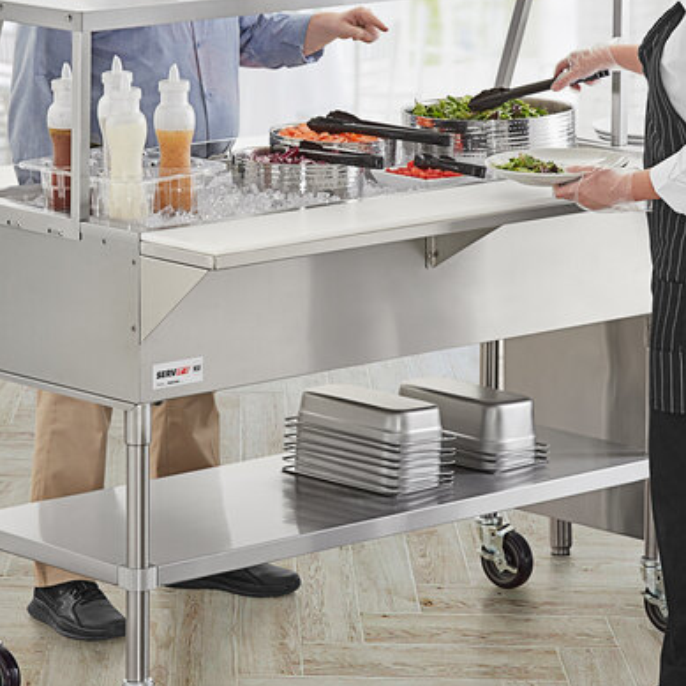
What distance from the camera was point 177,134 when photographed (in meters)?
5.06

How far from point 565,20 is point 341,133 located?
10.0 meters

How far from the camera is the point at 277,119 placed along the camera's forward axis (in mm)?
14358

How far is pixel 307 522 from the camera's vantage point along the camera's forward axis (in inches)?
213

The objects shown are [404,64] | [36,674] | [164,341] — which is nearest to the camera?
[164,341]

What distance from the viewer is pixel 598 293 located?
5690 millimetres

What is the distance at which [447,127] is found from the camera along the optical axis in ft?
18.9

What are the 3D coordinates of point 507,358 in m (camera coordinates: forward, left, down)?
(6.77, -0.36, 0.04)

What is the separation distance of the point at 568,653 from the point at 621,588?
595 mm

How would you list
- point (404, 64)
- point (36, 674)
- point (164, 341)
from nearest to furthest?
point (164, 341)
point (36, 674)
point (404, 64)

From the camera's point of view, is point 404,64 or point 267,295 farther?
point 404,64

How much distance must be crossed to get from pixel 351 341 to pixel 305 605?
1.31m

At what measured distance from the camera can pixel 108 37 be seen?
5.84m

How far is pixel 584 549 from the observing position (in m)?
6.91

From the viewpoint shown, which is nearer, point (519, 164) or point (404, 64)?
point (519, 164)

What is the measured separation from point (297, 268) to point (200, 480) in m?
0.96

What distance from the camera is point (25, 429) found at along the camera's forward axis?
27.5 feet

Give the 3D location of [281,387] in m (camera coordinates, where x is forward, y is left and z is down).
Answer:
(9.14, 0.18, 0.13)

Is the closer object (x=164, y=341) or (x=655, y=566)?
(x=164, y=341)

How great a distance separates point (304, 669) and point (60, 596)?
58 cm

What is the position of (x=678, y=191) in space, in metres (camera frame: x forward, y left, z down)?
(4.88, -0.54, -0.24)

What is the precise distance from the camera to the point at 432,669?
5.81 meters

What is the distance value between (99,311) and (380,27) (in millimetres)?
1319
